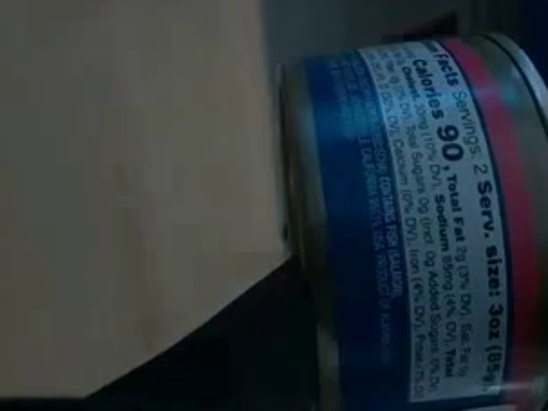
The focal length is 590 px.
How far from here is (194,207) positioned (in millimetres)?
263

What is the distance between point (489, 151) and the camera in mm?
85

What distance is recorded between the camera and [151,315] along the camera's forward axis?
247 mm

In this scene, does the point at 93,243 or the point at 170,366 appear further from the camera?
the point at 93,243

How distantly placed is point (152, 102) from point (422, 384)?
0.172 m

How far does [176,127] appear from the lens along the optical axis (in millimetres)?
246

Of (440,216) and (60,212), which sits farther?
(60,212)

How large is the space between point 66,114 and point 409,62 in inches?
5.37

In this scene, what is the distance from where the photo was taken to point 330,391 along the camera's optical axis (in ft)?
0.298

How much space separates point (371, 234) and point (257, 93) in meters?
0.218

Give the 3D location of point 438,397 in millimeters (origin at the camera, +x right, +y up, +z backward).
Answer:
(26, -31, -91)

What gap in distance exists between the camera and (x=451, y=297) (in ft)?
0.275

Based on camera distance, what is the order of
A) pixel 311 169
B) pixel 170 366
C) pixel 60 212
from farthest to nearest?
pixel 60 212, pixel 311 169, pixel 170 366

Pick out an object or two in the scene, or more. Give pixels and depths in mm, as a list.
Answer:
- curved label wall (393, 210): 84 mm
- blue-labelled tin (420, 234): 83 mm

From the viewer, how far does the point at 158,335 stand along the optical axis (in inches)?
9.90

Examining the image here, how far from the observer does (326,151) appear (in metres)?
0.089

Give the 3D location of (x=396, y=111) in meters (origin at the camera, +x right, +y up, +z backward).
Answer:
(0.019, 0.015, -0.090)

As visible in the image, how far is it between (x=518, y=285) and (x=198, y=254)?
199mm
